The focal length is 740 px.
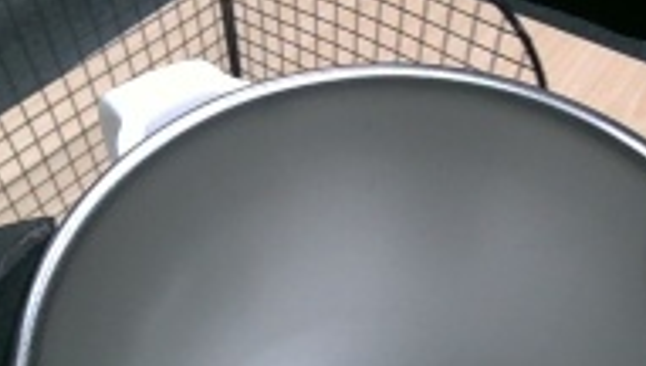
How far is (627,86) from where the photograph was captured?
0.507 meters

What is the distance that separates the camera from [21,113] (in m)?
0.505

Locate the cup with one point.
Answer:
[421, 354]

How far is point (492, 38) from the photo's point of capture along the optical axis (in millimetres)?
562

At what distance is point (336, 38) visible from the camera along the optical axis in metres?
0.564
